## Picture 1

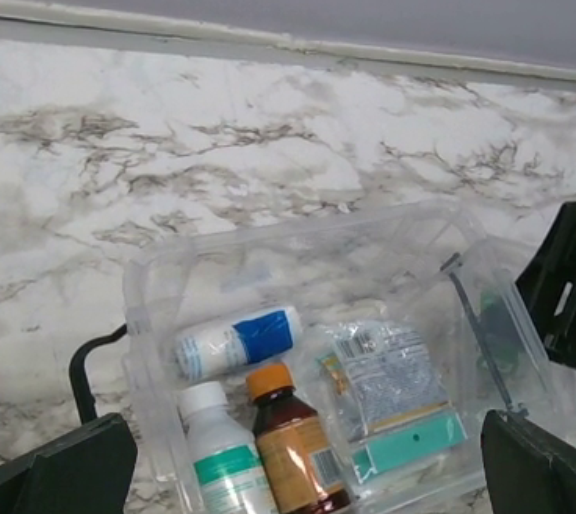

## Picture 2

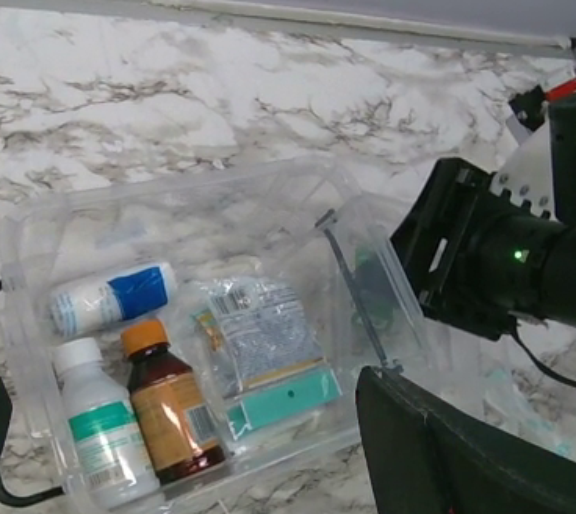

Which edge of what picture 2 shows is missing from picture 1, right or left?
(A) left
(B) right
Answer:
(B) right
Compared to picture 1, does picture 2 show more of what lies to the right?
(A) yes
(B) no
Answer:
(A) yes
